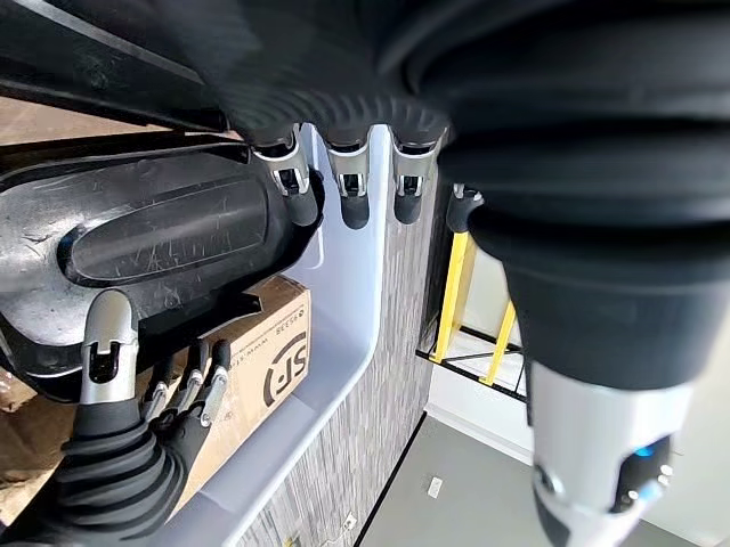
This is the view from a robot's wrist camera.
The depth at the spot at <315, 424> is 18.8 inches.
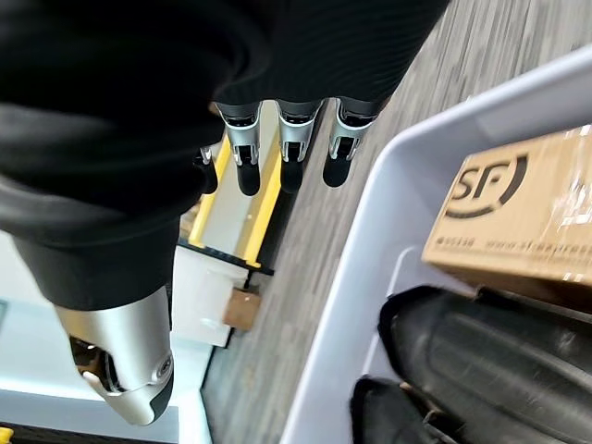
The depth at the spot at <235, 60> is 2.2 inches.
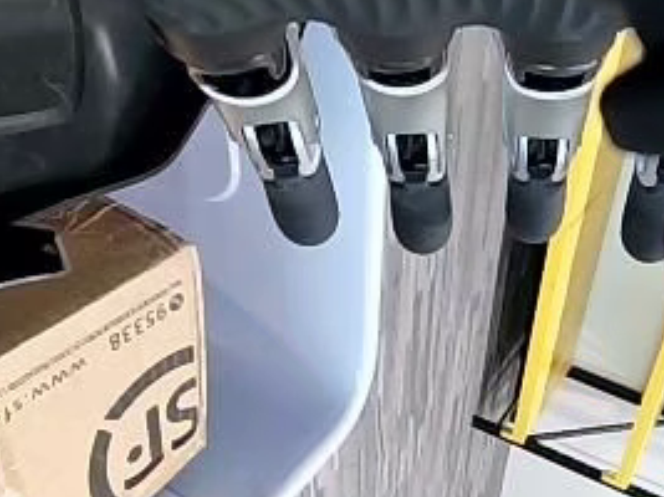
The depth at the spot at <93, 73> is 12.4 inches.
